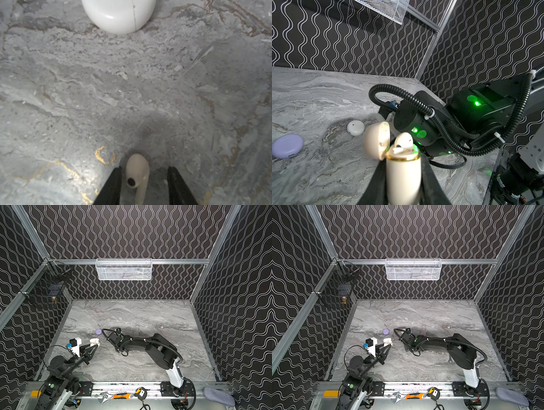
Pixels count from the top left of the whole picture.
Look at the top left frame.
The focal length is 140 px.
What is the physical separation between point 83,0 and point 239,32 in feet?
0.373

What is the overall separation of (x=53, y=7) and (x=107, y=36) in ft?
0.144

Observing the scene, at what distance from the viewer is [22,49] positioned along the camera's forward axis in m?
0.105

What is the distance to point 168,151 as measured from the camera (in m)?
0.101

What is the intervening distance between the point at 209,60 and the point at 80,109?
100 mm

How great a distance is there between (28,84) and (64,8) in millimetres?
58

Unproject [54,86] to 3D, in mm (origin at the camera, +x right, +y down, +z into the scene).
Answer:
(-57, -11, 104)

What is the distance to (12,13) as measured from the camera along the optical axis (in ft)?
0.345

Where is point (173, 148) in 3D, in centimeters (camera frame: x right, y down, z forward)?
(2.7, 3.0, 10.1)

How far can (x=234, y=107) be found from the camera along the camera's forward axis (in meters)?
0.099

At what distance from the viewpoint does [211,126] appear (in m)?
0.100

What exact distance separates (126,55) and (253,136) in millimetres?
108

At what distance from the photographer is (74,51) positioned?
4.08 inches

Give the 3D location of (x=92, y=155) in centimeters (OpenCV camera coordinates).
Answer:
(-3.0, 3.4, 10.2)

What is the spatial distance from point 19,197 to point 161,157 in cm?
10.0

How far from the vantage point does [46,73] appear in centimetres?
10.4

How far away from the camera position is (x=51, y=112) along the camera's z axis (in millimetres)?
104

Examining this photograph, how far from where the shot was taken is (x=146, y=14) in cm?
8.8
